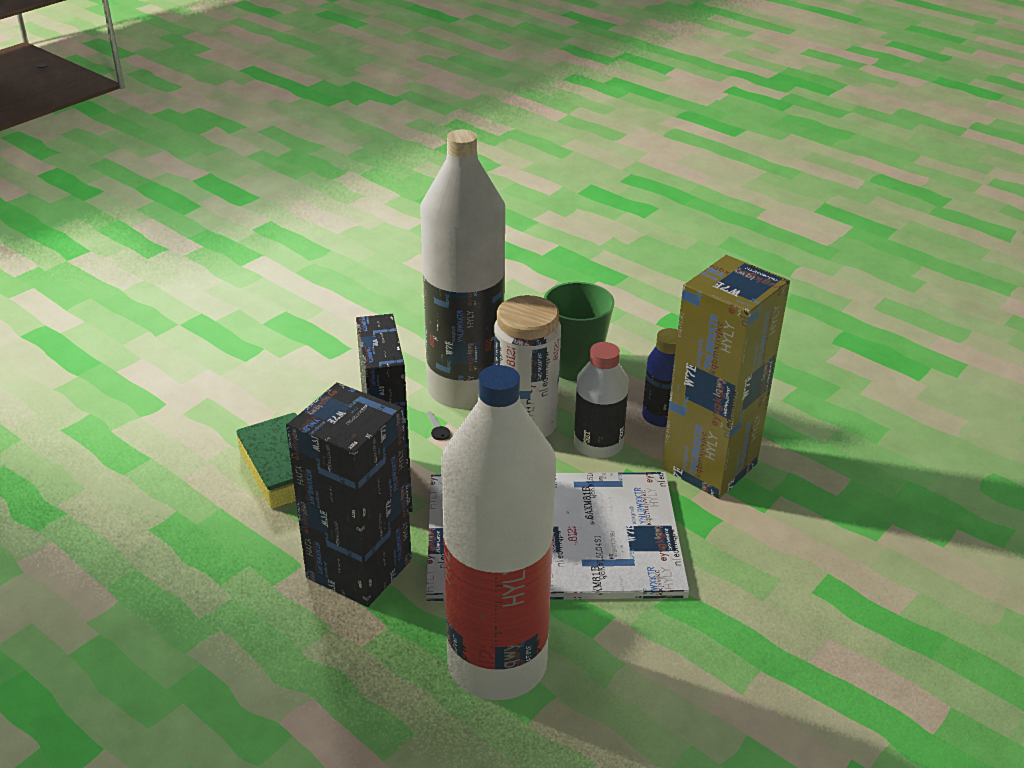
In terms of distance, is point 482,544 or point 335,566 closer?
point 482,544

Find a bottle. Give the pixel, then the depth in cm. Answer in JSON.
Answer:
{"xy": [601, 403], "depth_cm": 122.1}

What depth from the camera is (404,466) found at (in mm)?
1065

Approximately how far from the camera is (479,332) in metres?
1.27

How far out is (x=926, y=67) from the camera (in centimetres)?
214.1

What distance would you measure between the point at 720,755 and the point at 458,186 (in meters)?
0.59

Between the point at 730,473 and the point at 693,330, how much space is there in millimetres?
170

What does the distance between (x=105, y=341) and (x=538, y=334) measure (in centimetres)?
56.5

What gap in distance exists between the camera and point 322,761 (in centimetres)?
96.0

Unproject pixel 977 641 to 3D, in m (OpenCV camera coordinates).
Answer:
(0.420, 0.232, 1.069)

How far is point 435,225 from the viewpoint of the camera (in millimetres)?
1198

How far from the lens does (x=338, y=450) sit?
3.241ft

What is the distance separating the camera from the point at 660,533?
45.70 inches

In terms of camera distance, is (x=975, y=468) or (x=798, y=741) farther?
(x=975, y=468)

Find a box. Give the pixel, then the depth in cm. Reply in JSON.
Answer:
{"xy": [723, 373], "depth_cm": 113.1}

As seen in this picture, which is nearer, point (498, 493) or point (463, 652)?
point (498, 493)

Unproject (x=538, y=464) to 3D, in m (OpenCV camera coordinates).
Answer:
(0.020, 0.060, 0.880)

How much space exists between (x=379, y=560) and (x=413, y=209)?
0.74 meters

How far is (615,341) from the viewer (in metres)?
1.44
